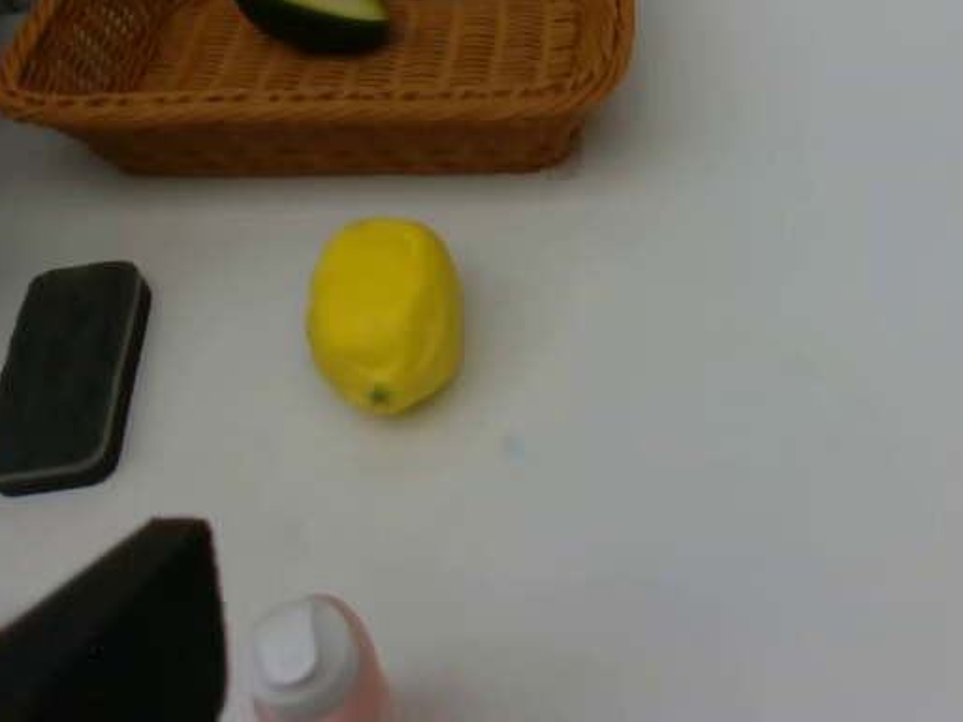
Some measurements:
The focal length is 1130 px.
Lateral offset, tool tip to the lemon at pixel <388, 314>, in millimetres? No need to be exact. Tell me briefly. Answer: Something like 75 mm to the left.
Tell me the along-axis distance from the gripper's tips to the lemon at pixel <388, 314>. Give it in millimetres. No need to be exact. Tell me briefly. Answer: Around 287 mm forward.
